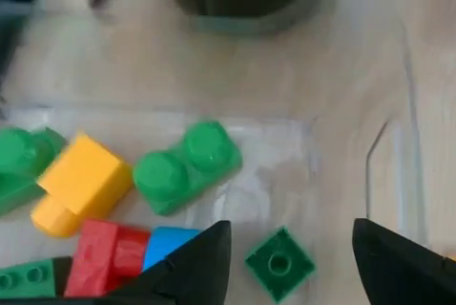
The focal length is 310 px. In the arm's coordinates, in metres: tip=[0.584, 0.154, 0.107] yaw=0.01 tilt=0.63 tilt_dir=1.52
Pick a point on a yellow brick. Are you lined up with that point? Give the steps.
Yellow brick: at (79, 184)
Where the gripper would land, going straight down: (274, 243)
Gap right in the picture: about -0.110 m
Gap up in the picture: about 0.030 m
Picture right, in the arm's axes = (cos(yaw), sin(yaw)) = (cos(0.01), sin(0.01)) = (1.000, 0.010)
Picture up, in the arm's axes = (-sin(yaw), cos(yaw)) = (-0.010, 1.000)
Move = gap right * picture right + gap up * picture up = -0.110 * (1.000, 0.010) + 0.030 * (-0.010, 1.000) = (-0.110, 0.029) m
Target = tip + move = (0.584, 0.154) + (-0.110, 0.029) = (0.474, 0.183) m
Length of the move = sqrt((-0.110)^2 + 0.029^2) = 0.114 m
Lined up (within 0.02 m)? 0.114 >= 0.02, so no
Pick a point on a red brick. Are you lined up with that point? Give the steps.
Red brick: at (102, 258)
Where the gripper would land, going straight down: (274, 243)
Gap right in the picture: about -0.092 m
Gap up in the picture: about -0.010 m
Picture right, in the arm's axes = (cos(yaw), sin(yaw)) = (cos(0.01), sin(0.01)) = (1.000, 0.010)
Picture up, in the arm's axes = (-sin(yaw), cos(yaw)) = (-0.010, 1.000)
Move = gap right * picture right + gap up * picture up = -0.092 * (1.000, 0.010) + (-0.010) * (-0.010, 1.000) = (-0.092, -0.011) m
Target = tip + move = (0.584, 0.154) + (-0.092, -0.011) = (0.492, 0.143) m
Length of the move = sqrt((-0.092)^2 + (-0.011)^2) = 0.093 m
Lined up (within 0.02 m)? 0.093 >= 0.02, so no
